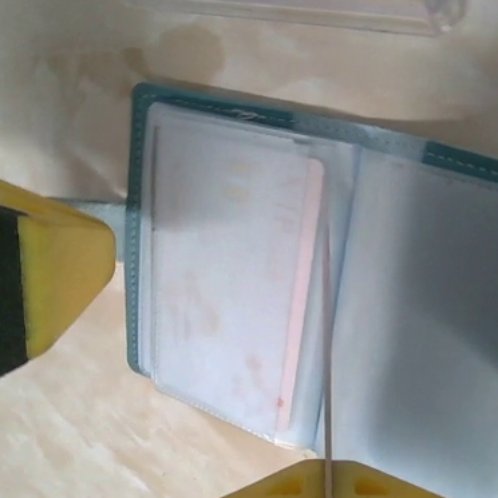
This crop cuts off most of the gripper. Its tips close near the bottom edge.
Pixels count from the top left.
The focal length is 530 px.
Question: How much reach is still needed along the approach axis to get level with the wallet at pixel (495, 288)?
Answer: 0.036 m in the pointing direction.

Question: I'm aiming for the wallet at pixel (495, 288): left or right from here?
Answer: Pretty sure it's right.

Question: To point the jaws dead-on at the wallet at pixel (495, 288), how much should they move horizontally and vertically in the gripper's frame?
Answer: It's 0.037 m right and 0.022 m up in the gripper's frame.

